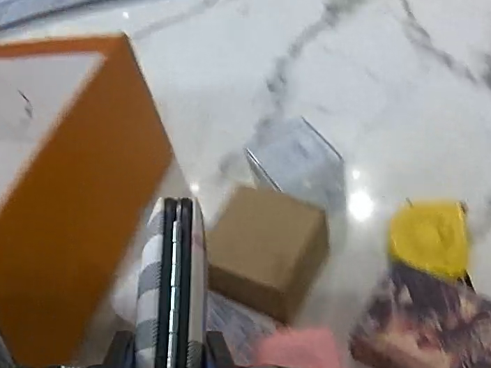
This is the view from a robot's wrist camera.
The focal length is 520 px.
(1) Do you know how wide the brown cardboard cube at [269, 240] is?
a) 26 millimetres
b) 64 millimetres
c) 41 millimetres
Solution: b) 64 millimetres
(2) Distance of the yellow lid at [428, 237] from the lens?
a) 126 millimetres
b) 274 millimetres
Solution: b) 274 millimetres
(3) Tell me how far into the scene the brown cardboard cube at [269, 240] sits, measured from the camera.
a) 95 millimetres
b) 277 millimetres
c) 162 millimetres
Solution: b) 277 millimetres
